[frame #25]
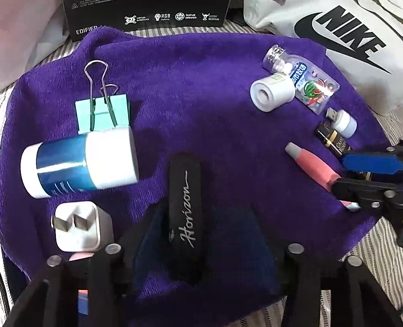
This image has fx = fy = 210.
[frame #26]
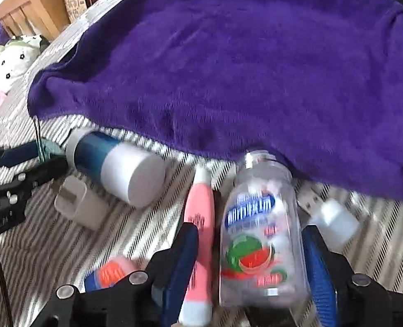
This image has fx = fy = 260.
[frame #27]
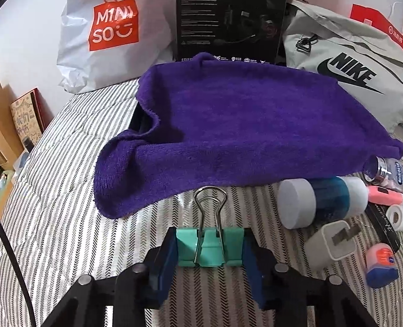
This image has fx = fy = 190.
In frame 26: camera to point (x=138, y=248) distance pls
That's 6.1 in.
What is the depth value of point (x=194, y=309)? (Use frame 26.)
4.3 in.
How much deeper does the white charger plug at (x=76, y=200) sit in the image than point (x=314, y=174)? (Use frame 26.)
Close to 0.9 in.
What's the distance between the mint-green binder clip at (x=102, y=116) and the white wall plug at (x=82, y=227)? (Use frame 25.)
I'd say 3.3 in.
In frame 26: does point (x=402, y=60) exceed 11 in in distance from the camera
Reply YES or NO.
NO
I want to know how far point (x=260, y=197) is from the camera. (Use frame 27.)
5.5 in from the camera.
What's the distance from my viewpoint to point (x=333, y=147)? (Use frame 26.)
Around 4.4 in.
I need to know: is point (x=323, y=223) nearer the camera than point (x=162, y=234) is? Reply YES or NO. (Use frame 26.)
YES
